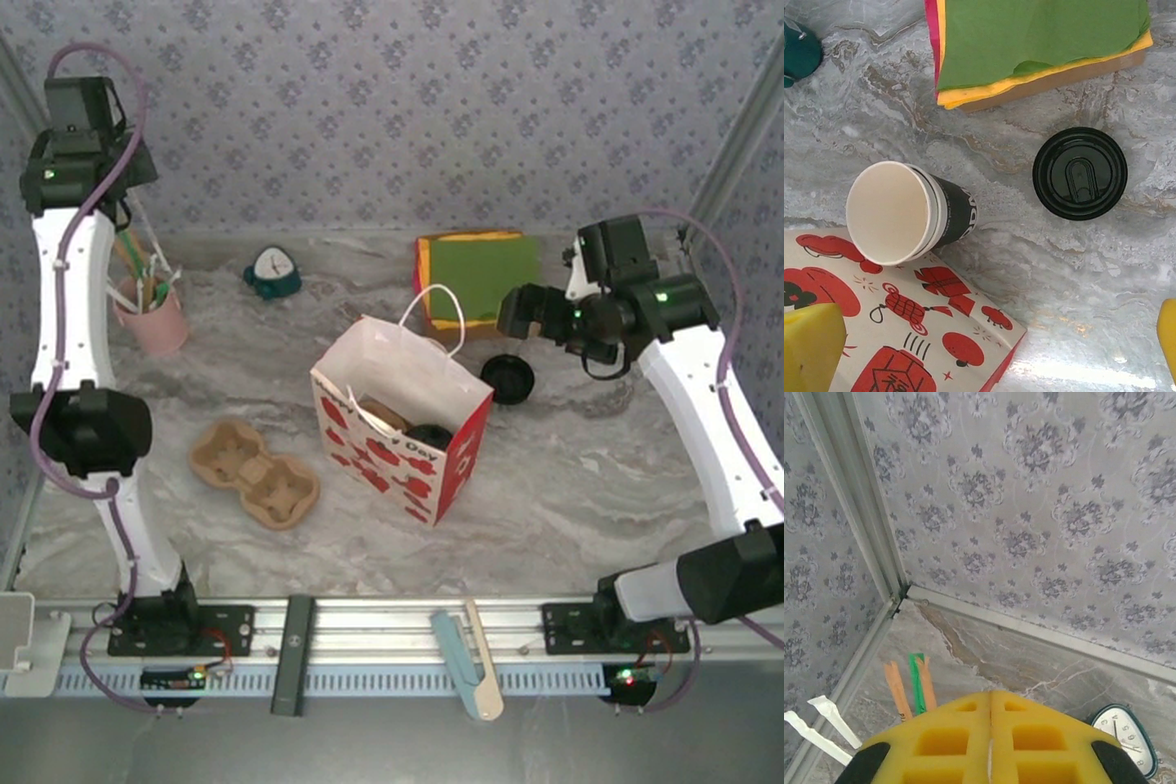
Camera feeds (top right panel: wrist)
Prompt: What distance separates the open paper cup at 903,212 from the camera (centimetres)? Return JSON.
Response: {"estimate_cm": 27.5}

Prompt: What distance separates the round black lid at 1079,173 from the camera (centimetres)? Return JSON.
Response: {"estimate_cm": 32.2}

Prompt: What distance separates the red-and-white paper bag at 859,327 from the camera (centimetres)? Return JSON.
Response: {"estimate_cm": 20.8}

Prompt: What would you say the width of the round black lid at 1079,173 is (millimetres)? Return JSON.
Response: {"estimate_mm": 89}

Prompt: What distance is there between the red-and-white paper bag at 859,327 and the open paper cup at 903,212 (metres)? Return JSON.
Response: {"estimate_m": 0.099}

